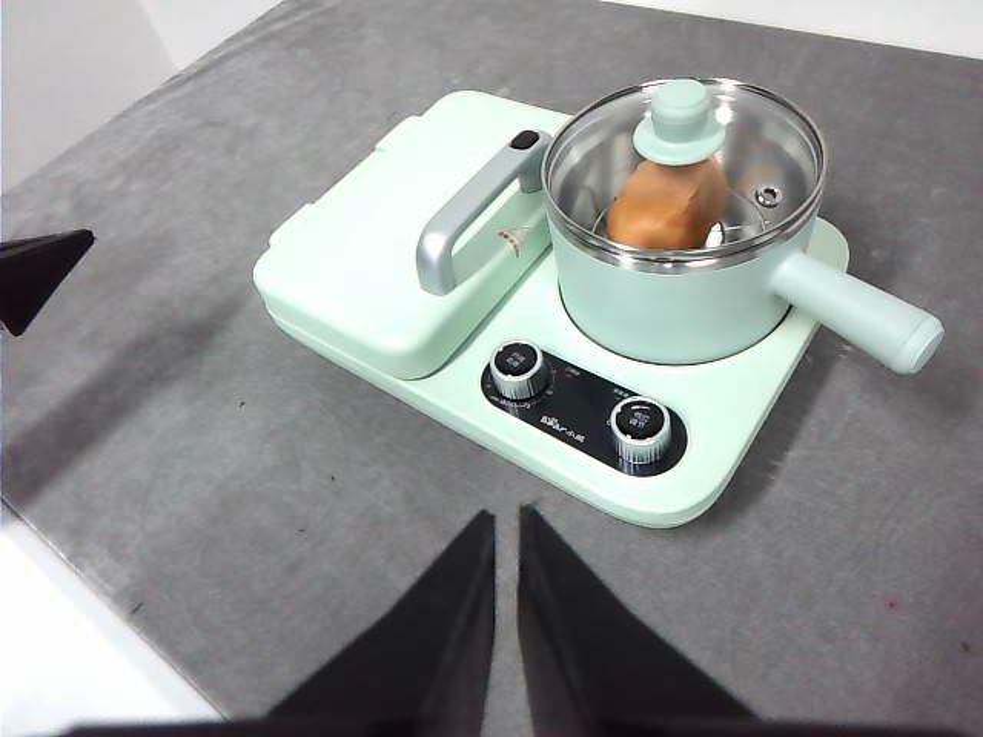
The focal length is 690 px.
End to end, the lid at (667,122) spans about 0.154 m.
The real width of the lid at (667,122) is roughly 0.100 m.
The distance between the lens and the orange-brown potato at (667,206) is 0.392 m.
